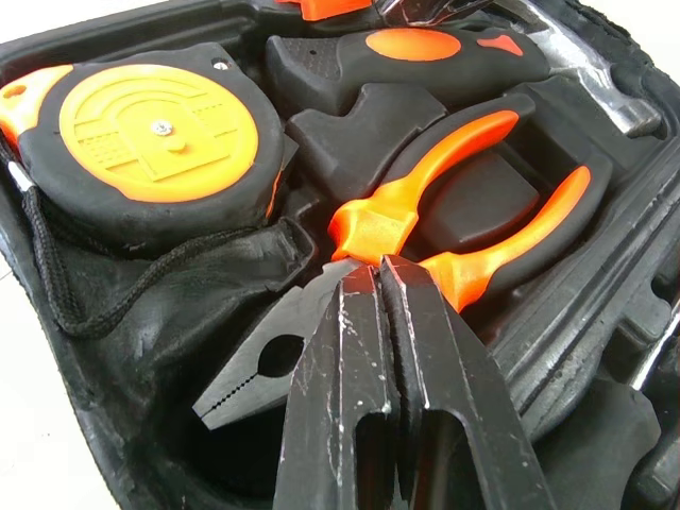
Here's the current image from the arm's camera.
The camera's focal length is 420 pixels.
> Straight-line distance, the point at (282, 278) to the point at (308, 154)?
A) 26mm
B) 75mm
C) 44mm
C) 44mm
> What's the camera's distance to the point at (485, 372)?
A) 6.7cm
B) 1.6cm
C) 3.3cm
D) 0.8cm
A) 6.7cm
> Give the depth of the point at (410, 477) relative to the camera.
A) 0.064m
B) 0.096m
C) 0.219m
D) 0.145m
A) 0.064m
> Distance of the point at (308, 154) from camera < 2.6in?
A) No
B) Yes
A) No
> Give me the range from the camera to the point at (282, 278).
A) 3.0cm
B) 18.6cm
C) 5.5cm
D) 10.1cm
D) 10.1cm
